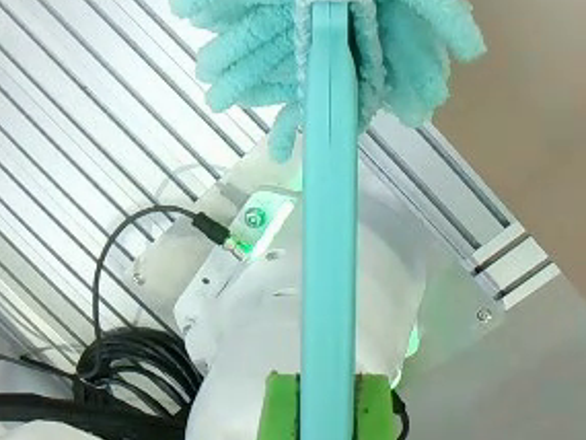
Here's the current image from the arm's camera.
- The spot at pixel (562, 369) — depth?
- Its depth is about 144.3 cm.
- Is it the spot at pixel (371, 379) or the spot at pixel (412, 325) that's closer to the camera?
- It looks like the spot at pixel (371, 379) is nearer.
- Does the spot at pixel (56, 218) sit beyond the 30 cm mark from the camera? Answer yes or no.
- Yes.
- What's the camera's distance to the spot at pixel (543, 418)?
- 150.4 cm or so.
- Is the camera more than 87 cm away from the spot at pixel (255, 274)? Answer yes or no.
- No.
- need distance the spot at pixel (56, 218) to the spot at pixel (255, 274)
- ~23.7 cm
